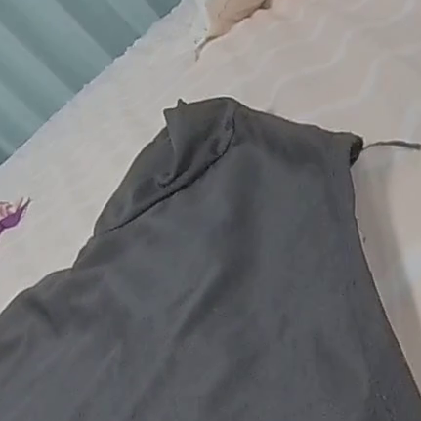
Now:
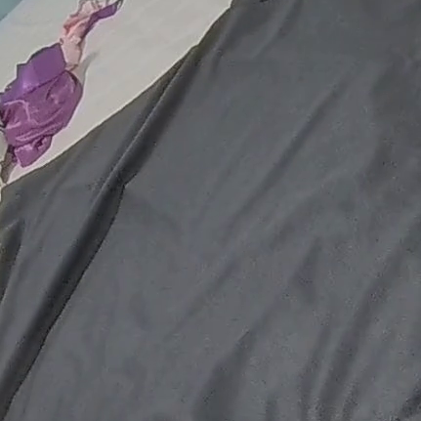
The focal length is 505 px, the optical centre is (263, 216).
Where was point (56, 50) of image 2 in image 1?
out of view
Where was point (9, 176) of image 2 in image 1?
out of view
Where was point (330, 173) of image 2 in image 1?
out of view
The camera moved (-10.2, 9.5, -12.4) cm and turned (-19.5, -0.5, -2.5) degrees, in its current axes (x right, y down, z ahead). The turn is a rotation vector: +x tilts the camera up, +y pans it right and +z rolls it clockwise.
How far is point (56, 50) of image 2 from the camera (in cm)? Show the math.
Same point in image 1: out of view, so can't triangulate
Depth by eye ≈ 69.1 cm
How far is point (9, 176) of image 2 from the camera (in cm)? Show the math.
Same point in image 1: out of view, so can't triangulate
Depth by eye ≈ 71.4 cm
